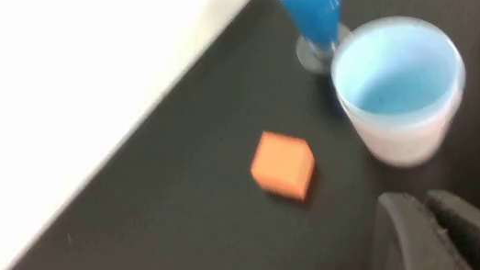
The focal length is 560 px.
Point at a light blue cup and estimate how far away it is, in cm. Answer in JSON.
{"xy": [397, 73], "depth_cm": 41.7}
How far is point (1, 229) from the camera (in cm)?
49.8
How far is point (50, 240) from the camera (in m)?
0.527
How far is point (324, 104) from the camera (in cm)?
50.2
